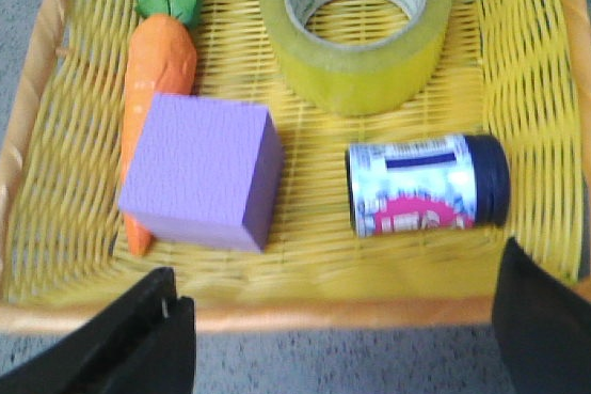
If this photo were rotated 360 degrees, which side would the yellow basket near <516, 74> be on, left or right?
right
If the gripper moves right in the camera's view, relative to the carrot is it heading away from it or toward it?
away from it
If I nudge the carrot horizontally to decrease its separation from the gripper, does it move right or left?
right
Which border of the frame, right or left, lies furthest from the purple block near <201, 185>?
right
